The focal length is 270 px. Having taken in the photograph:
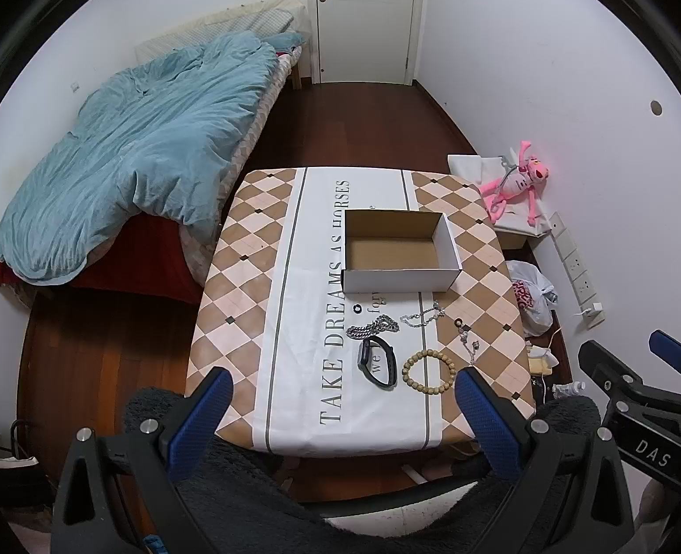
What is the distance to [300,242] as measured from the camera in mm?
493

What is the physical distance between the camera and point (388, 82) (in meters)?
2.064

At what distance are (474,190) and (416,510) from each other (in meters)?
0.669

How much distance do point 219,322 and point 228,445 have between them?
199mm

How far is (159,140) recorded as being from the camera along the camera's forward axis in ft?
1.465

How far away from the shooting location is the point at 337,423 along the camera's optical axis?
0.334 meters

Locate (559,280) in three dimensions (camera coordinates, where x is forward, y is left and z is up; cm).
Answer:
(77.4, -82.7, -0.1)

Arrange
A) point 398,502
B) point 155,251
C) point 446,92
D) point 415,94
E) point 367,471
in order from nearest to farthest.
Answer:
point 398,502, point 155,251, point 367,471, point 446,92, point 415,94

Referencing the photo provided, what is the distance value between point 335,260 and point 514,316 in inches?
13.51

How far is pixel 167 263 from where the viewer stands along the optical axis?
586 mm

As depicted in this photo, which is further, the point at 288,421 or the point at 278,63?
the point at 278,63

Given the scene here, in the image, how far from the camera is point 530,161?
782 mm

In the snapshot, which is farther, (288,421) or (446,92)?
(446,92)

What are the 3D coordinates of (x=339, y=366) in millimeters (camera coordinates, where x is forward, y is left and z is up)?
(378, 1, -129)

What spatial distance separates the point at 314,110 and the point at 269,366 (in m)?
1.898

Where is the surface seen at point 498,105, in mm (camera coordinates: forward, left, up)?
(976, -780, 864)

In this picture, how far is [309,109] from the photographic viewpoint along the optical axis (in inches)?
68.01

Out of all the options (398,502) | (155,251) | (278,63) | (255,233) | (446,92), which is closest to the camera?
(398,502)

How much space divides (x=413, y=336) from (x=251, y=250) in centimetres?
32.3

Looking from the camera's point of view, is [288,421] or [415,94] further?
[415,94]

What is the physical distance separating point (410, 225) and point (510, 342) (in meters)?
0.276

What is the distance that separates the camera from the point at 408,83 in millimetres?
2064

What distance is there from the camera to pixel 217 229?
556 millimetres
